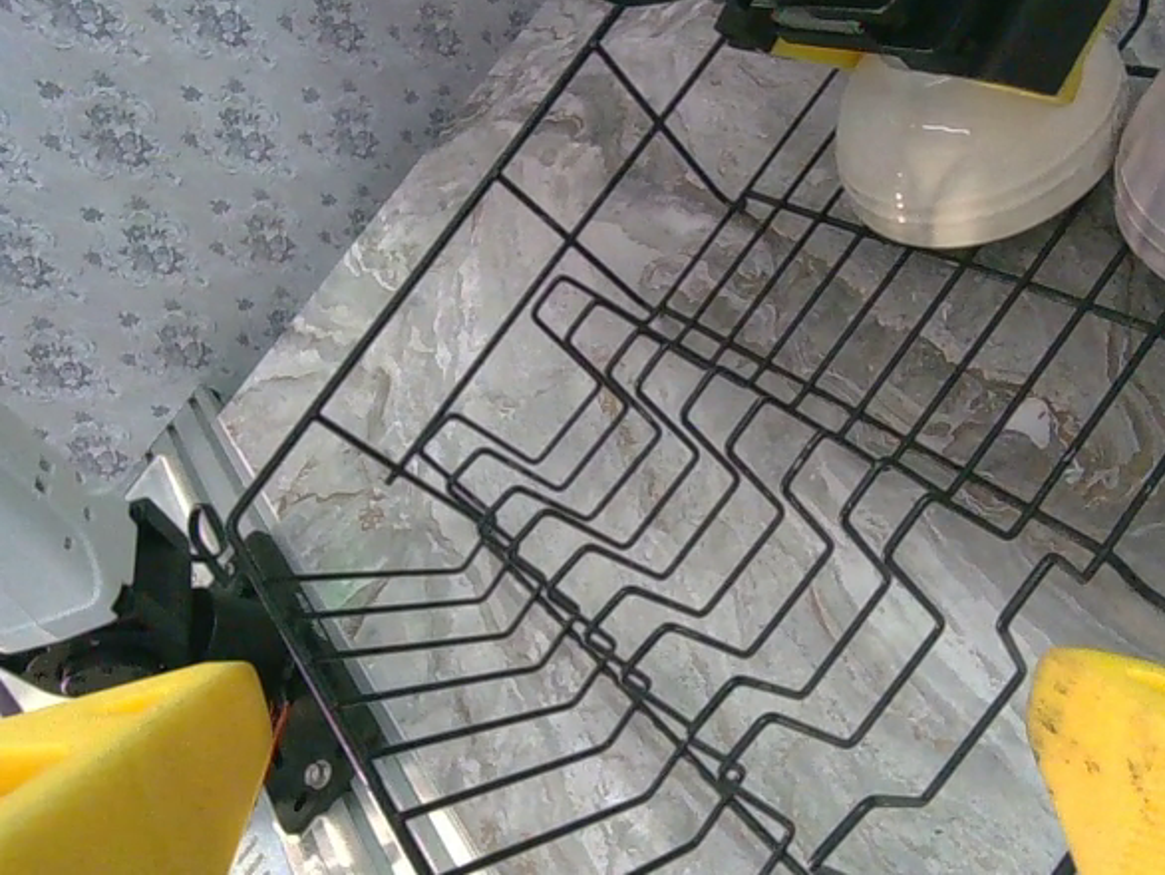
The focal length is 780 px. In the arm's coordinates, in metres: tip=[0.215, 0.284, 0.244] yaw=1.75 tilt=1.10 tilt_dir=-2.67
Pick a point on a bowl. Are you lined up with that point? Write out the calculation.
Bowl: pixel (951, 164)
Going straight down, the gripper lands at: (983, 819)
Error right in the image ≈ 0.053 m (measured in the arm's xy plane; from this camera angle, the point appears left of the landing spot)
Error up in the image ≈ 0.209 m
Image right, in the arm's axes = (cos(yaw), sin(yaw)) = (cos(1.75), sin(1.75)) = (-0.178, 0.984)
Image up, in the arm's axes = (-sin(yaw), cos(yaw)) = (-0.984, -0.178)
Move = error right × image right + error up × image up = 0.053 × (-0.178, 0.984) + 0.209 × (-0.984, -0.178) = (-0.215, 0.015) m
New position = tip + move = (0.215, 0.284) + (-0.215, 0.015) = (0.000, 0.299) m
Length of the move = √((-0.215)² + 0.015²) = 0.216 m
Lined up (within 0.02 m)? 0.216 ≥ 0.02, so no
